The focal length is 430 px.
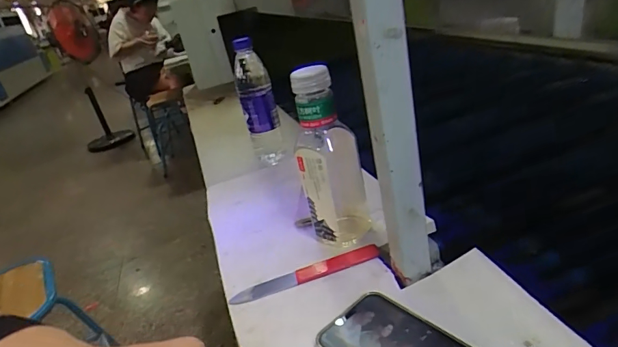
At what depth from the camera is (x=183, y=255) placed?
6.114 ft

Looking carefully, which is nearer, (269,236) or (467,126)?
(269,236)

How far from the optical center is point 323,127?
0.451 meters

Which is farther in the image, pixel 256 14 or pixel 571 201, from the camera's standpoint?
pixel 256 14

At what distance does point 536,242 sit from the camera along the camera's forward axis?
556 mm

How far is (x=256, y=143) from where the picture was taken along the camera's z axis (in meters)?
0.826

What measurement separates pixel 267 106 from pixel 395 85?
1.517 ft

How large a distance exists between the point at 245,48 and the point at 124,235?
1.479m

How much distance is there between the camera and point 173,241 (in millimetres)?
1877

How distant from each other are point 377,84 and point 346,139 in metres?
0.139

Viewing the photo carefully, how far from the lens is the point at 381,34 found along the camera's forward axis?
1.071 feet

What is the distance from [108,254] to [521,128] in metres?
1.742

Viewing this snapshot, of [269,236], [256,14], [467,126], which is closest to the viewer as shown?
[269,236]

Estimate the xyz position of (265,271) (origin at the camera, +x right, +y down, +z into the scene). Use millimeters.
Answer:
(-50, 113, 493)

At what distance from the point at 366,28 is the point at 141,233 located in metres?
1.815

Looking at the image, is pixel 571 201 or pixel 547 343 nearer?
pixel 547 343

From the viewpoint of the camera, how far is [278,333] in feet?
1.320

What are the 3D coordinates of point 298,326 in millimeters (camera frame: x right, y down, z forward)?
(-10, 144, 404)

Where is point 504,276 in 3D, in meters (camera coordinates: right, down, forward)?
(0.180, 0.096, 0.397)

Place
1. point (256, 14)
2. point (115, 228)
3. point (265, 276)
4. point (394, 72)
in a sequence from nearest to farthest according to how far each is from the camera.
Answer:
point (394, 72)
point (265, 276)
point (256, 14)
point (115, 228)

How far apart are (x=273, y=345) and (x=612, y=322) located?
1.092ft

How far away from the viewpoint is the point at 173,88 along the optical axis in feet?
8.274

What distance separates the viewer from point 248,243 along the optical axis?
56.0cm
